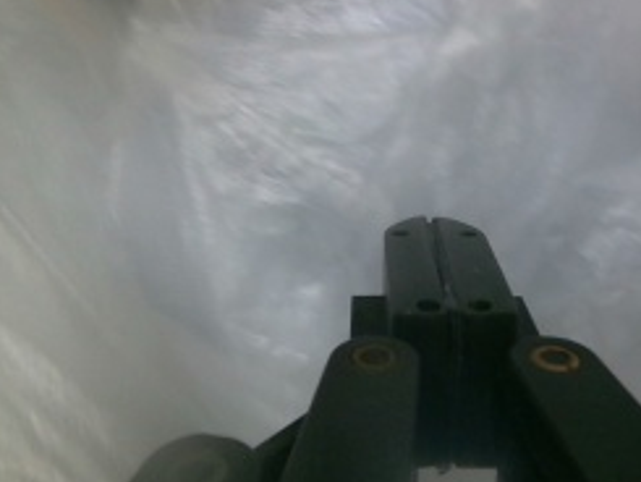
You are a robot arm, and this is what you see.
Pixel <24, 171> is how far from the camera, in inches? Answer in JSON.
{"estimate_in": 6.6}

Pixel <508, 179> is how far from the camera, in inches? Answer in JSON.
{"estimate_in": 5.8}

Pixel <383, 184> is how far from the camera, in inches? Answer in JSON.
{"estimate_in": 5.5}

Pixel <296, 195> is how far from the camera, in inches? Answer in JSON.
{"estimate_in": 5.7}

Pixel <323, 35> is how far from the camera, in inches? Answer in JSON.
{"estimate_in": 5.9}

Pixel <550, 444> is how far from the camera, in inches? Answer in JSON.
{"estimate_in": 2.2}

